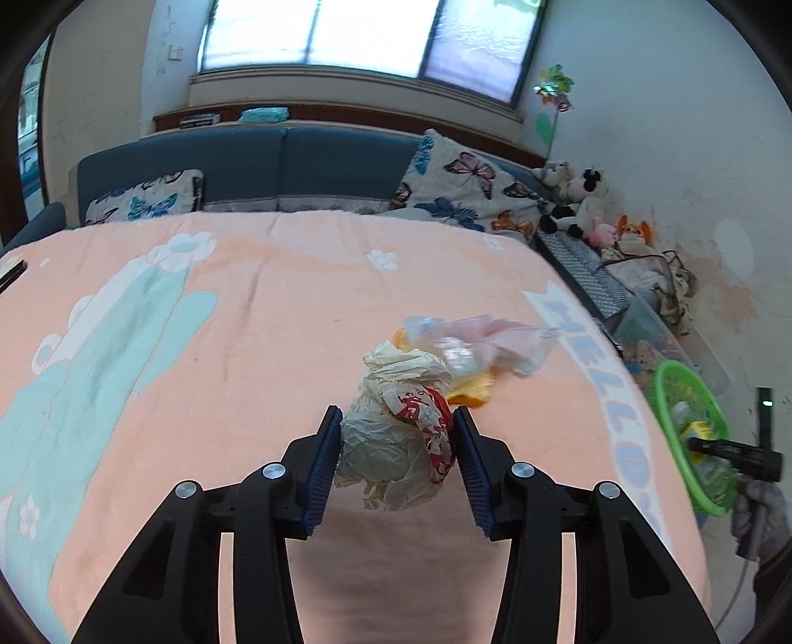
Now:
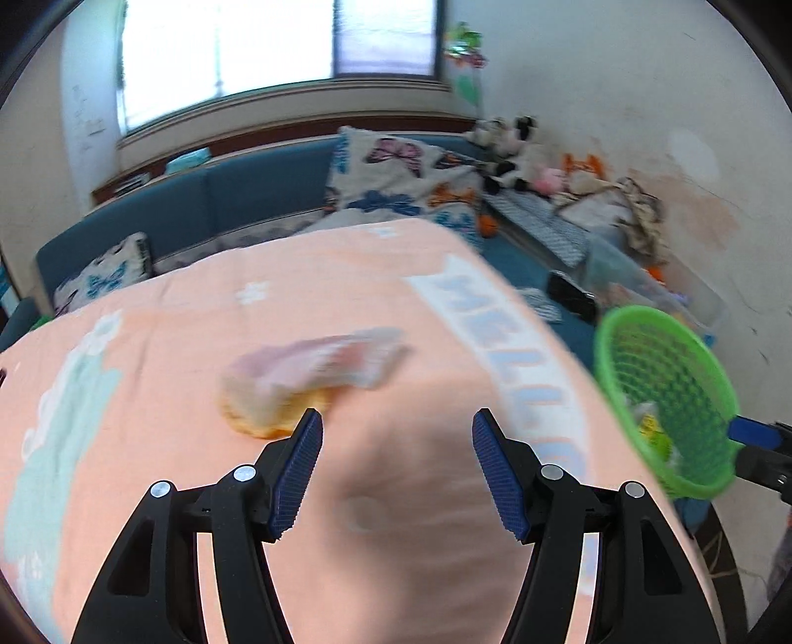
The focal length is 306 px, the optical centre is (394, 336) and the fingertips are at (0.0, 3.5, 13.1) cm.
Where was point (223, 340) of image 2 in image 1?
[363, 296]
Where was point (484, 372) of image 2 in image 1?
[590, 384]
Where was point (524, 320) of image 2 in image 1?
[607, 351]
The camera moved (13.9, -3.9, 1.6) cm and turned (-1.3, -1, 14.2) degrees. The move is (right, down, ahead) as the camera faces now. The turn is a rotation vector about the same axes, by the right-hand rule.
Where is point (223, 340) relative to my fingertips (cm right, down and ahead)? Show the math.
Same point in image 1: (363, 296)
Lens distortion: too large to triangulate
Estimated depth ≈ 27.2 cm
Right of the camera ≈ -17.2 cm
Down from the camera ≈ 0.4 cm
From the fingertips = (right, down, depth) - fingertips = (-17.2, 0.4, 27.2) - (0.0, 3.5, 13.1) = (-17.2, -3.1, 14.1) cm
Between the fingers? no
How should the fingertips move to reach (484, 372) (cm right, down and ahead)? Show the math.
Same point in image 1: (590, 384)
Lens distortion: too large to triangulate
Estimated depth ≈ 25.5 cm
Right of the camera ≈ 7.8 cm
Down from the camera ≈ 3.1 cm
From the fingertips = (right, down, depth) - fingertips = (7.8, 3.1, 25.5) - (0.0, 3.5, 13.1) = (7.8, -0.4, 12.4) cm
Between the fingers? no
